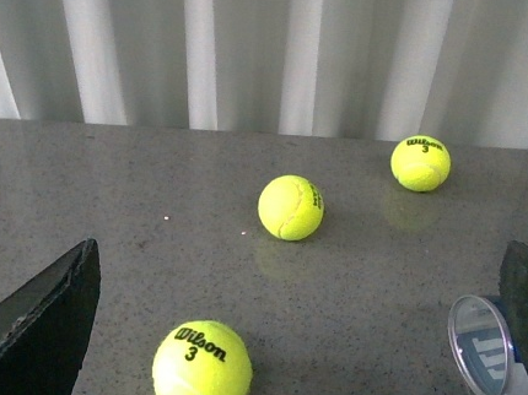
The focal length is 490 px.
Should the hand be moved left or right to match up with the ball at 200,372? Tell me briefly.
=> With respect to the fingers, the ball at 200,372 is located on the left.
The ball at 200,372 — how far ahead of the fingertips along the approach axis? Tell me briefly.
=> Looking down the gripper's axis, the fingertips are behind the ball at 200,372 by 12.6 cm.
